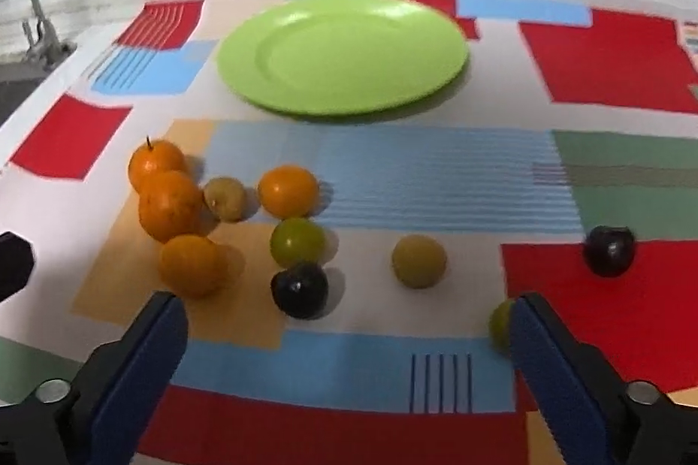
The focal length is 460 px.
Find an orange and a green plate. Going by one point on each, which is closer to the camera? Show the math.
Orange: pixel (288, 192), depth ≈ 26.0 cm
Green plate: pixel (330, 53), depth ≈ 41.4 cm
Comparison: 26.0 < 41.4
Answer: orange
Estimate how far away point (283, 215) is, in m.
0.26
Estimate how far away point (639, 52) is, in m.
0.41
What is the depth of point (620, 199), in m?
0.27
